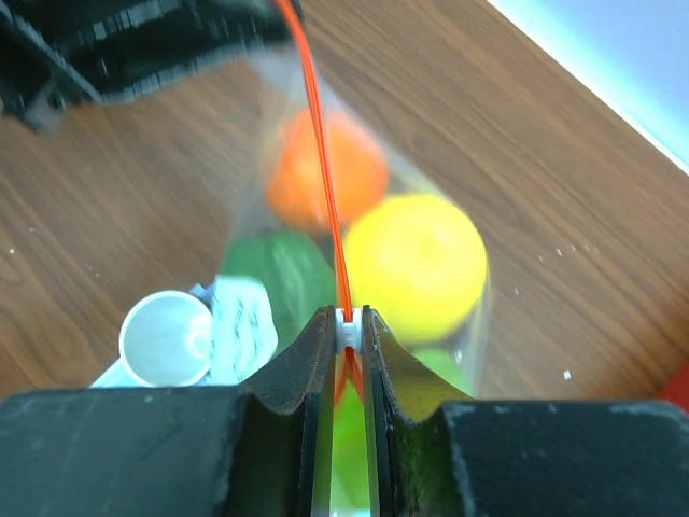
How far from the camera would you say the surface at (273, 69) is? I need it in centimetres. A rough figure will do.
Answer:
42 centimeters
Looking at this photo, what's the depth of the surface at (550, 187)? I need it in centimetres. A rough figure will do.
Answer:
40 centimeters
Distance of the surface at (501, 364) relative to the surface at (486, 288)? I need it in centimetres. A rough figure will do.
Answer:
7 centimeters
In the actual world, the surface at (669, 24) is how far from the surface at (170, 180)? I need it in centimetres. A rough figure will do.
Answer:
45 centimeters
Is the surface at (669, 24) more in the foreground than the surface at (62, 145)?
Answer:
yes
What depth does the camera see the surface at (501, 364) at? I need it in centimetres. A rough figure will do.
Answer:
38 centimeters
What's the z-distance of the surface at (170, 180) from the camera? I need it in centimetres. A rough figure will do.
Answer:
40 centimeters
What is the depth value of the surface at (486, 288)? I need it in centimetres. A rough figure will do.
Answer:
39 centimeters
